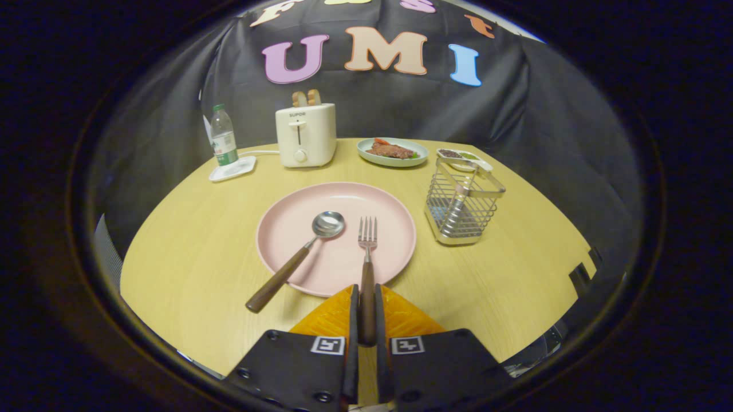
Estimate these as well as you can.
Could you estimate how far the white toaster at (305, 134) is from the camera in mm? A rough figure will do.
Depth: 353 millimeters.
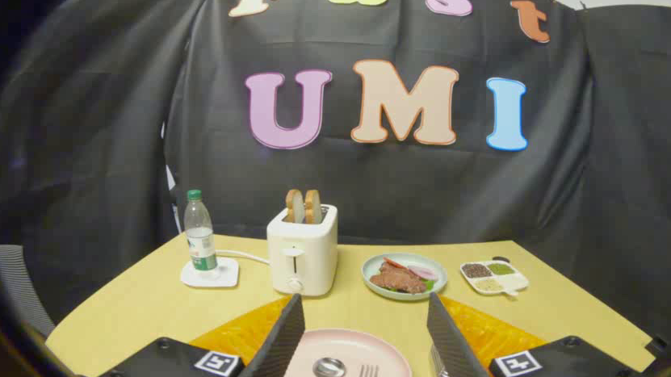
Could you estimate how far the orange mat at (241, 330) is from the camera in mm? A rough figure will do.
Depth: 96 millimeters.
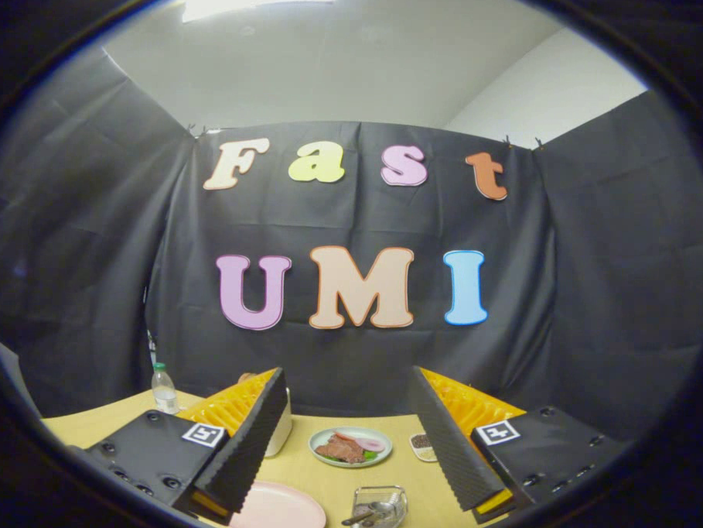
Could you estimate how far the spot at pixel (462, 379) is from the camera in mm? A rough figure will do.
Depth: 744 millimeters.
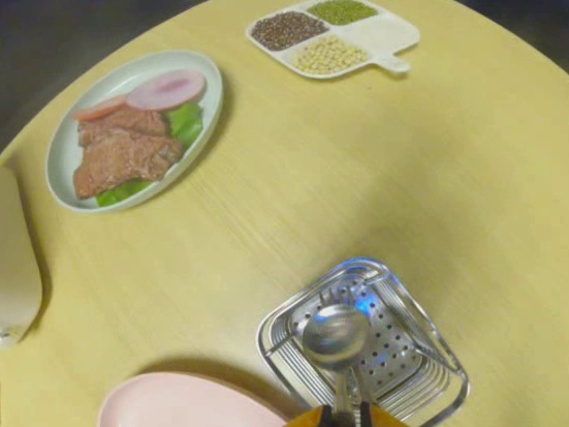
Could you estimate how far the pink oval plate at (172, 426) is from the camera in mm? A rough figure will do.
Depth: 221 millimeters.
